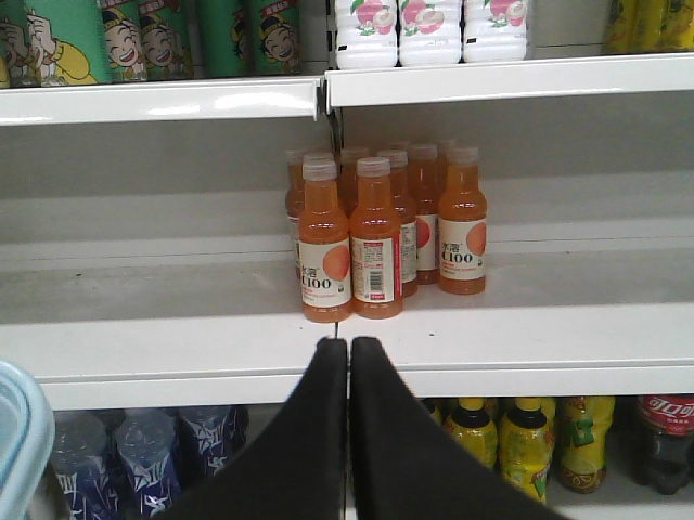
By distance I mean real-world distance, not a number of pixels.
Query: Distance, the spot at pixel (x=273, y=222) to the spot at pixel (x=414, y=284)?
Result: Close to 26.8 centimeters.
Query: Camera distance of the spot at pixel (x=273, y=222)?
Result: I'd estimate 87.3 centimeters.
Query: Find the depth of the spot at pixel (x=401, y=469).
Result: The depth is 6.9 centimeters.
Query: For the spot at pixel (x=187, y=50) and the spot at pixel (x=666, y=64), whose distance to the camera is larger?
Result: I think the spot at pixel (x=187, y=50).
